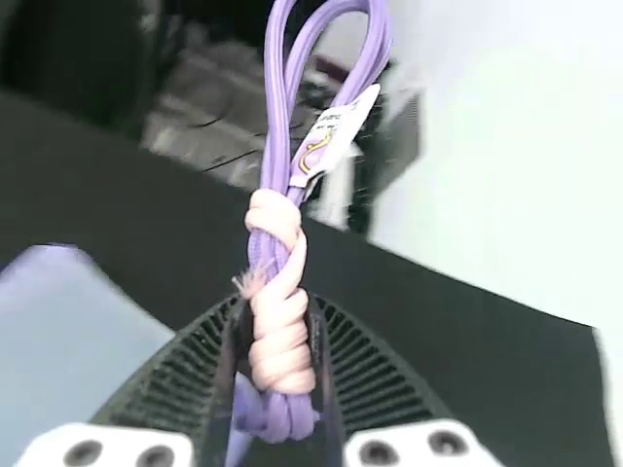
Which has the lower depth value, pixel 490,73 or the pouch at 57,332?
The pouch at 57,332.
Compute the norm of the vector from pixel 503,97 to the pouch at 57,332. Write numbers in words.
Eight hundred eighty-six millimetres.
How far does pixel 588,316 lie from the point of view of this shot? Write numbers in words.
Five hundred eighty-four millimetres.
